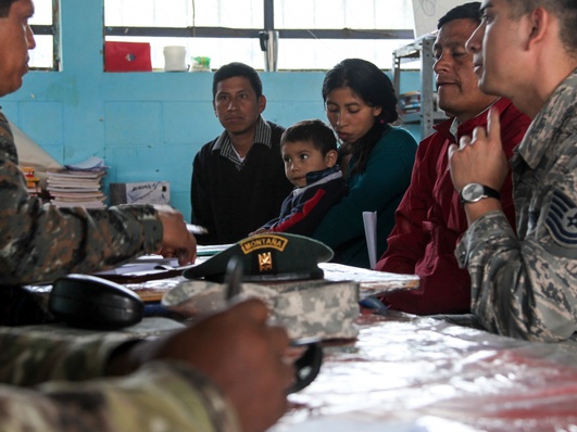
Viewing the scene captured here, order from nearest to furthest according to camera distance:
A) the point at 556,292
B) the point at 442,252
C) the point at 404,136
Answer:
the point at 556,292 < the point at 442,252 < the point at 404,136

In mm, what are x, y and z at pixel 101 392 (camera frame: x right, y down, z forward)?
(-104, 99, 487)

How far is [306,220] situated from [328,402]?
7.06 ft

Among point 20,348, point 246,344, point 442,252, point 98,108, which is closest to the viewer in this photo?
point 246,344

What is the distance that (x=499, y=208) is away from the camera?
158 cm

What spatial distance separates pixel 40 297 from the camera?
5.34 feet

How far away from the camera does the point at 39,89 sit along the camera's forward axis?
4982mm

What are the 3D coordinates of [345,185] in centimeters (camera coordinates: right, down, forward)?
(20, -11, 312)

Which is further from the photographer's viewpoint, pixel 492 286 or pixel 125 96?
pixel 125 96

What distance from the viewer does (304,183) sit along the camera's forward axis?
11.3 feet

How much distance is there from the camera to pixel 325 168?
11.1 feet

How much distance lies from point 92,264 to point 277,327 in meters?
0.93

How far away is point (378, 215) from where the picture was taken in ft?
9.89

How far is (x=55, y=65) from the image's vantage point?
511cm

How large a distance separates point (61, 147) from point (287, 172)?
2.01 m

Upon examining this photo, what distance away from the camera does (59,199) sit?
15.2ft

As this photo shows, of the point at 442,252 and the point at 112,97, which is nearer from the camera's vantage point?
the point at 442,252

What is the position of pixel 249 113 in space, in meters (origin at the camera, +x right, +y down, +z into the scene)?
(-0.19, -0.49, 4.16)

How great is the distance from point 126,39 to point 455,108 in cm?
316

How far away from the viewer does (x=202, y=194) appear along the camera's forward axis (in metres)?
4.29

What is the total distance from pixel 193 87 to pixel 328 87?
6.79 ft

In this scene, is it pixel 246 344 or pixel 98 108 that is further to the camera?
pixel 98 108

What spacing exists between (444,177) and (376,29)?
3.49 meters
